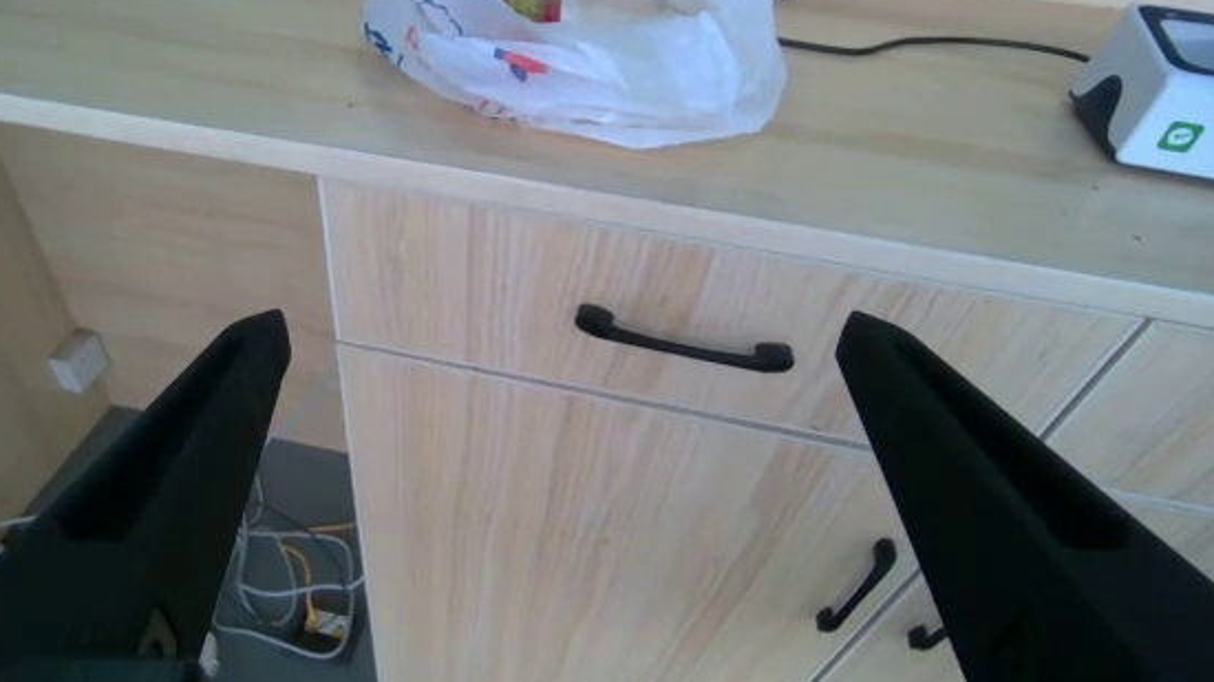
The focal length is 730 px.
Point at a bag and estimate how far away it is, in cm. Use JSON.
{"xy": [656, 69], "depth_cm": 34.8}
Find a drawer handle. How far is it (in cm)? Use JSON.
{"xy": [769, 358], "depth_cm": 42.3}
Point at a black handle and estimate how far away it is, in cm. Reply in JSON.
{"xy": [833, 616], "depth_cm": 58.6}
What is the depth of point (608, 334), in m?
0.429
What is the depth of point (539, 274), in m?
0.428
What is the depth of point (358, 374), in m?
0.518
